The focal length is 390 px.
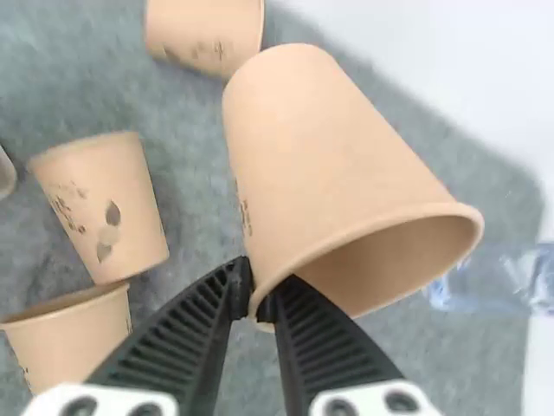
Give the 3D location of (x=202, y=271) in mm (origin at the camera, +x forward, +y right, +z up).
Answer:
(327, -69, -53)

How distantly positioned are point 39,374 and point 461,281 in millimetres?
394

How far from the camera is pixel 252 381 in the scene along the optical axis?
12.90 inches

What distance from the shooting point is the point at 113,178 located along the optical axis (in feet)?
0.817

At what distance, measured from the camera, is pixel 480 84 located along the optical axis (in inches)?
16.36

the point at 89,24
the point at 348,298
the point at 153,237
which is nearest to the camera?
the point at 348,298

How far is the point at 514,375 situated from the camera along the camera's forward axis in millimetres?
468

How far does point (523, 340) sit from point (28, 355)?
521mm

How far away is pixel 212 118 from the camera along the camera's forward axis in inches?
14.03

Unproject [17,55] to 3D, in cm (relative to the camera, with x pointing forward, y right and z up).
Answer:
(29.6, -20.4, 11.7)

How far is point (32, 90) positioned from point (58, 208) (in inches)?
4.34

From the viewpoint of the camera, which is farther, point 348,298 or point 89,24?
point 89,24

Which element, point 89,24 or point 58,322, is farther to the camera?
point 89,24

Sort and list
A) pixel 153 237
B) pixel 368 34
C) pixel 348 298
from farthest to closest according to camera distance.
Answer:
pixel 368 34 > pixel 153 237 > pixel 348 298

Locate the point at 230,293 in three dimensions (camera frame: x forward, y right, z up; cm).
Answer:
(11.5, -1.6, -2.5)

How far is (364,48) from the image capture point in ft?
1.390

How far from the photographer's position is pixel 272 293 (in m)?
0.117

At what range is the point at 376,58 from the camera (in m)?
0.431

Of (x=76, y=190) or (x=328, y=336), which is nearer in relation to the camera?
(x=328, y=336)

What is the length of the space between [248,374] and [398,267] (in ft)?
0.719

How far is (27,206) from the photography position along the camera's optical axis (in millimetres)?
279

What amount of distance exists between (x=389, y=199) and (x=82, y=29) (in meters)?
0.330

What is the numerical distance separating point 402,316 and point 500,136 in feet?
0.853
